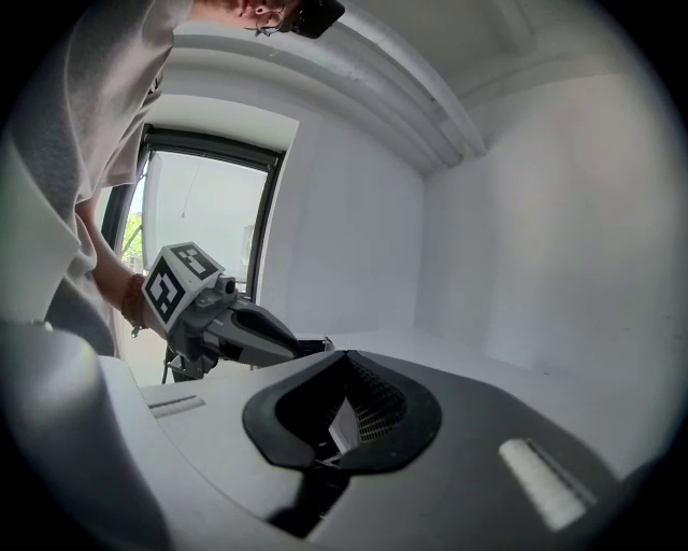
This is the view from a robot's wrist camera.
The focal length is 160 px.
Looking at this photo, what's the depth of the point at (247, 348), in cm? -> ~14.2 centimetres
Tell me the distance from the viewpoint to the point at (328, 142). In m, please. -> ~0.716 metres
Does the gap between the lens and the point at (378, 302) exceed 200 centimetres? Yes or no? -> No
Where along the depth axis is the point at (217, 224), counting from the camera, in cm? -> ~68.6 centimetres
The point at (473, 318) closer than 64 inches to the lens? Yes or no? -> Yes
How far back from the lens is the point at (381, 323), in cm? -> ~97.3 centimetres
